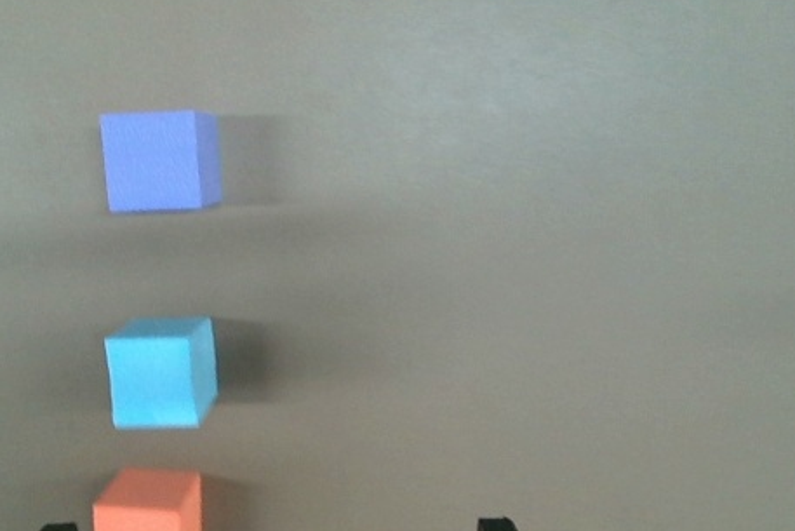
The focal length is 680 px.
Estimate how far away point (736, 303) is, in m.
0.467
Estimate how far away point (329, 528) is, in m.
0.525
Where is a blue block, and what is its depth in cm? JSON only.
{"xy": [159, 357], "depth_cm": 44.0}
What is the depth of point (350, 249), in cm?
47.8
